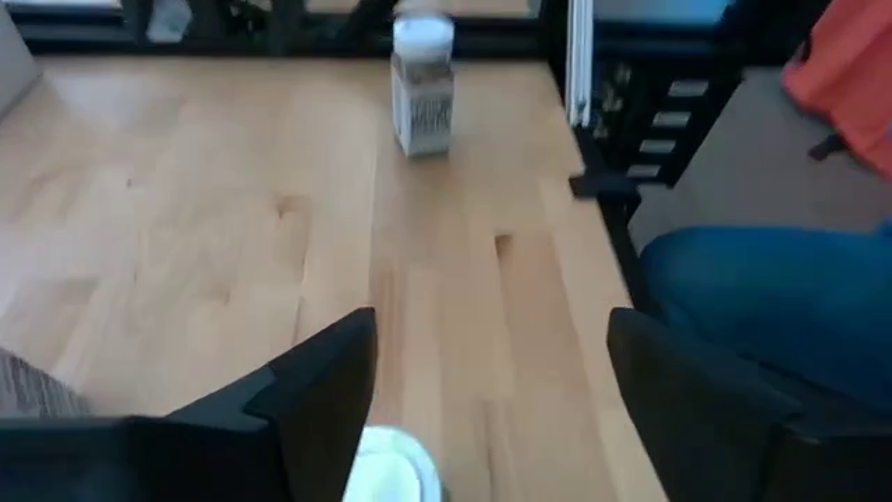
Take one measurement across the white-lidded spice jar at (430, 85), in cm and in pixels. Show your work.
Physical size ~ 5.0 cm
Opposite edges: (392, 85), (453, 85)
Apparent size = 453 - 392 = 61 px
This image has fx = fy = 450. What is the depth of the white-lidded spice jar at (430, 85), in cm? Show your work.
Depth = focal length * physical size / apparent size = 450 * 5.0 / 61 = 36.9 cm
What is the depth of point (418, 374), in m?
0.28
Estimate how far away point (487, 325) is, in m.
0.30
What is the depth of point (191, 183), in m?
0.37
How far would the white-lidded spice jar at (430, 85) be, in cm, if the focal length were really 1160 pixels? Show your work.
Depth = focal length * physical size / apparent size = 1160 * 5.0 / 61 = 95.1 cm
